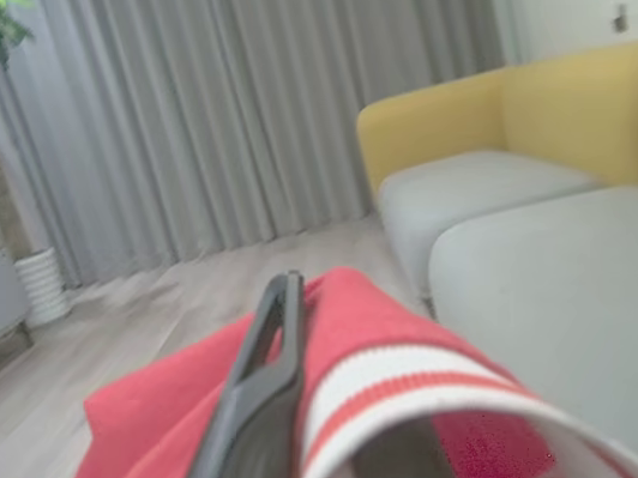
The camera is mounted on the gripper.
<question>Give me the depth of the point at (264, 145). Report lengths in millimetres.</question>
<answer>Maybe 3534 mm.</answer>
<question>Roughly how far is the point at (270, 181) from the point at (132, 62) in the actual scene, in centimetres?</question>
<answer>Around 106 cm.</answer>
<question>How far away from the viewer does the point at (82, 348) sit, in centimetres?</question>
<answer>I'd estimate 248 cm.</answer>
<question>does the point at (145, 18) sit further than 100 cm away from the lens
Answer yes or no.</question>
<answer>Yes.</answer>
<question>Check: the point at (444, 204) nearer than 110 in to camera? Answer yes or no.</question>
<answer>Yes.</answer>
